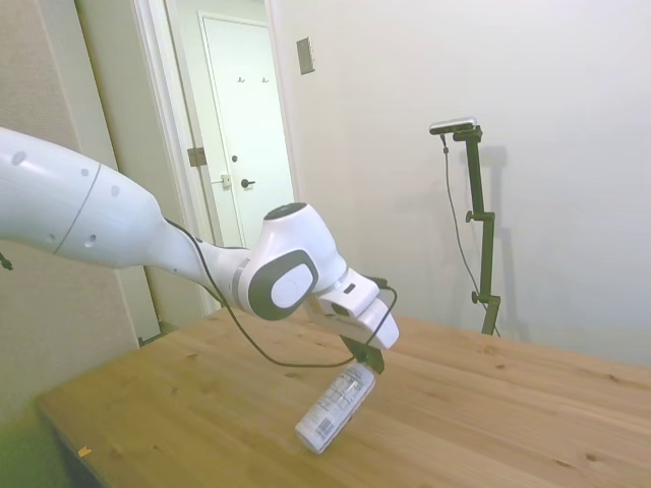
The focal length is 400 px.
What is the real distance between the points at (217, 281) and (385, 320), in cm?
26.3
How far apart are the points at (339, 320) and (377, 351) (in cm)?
9.4
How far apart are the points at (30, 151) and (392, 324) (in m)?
0.494
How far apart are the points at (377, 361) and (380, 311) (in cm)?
14.7
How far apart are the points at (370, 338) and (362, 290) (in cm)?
8.2
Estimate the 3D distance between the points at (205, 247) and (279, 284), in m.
0.144
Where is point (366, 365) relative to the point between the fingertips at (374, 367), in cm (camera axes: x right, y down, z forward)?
-1.5, -0.3, 0.3
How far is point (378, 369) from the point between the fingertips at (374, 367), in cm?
2.3
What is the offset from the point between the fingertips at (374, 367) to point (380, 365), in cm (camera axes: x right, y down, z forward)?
0.8, -1.0, -2.0
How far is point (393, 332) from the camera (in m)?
0.614
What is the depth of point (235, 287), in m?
0.567
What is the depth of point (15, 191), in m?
0.365
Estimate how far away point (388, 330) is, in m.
0.608
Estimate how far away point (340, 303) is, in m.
0.597
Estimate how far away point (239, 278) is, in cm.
56.1
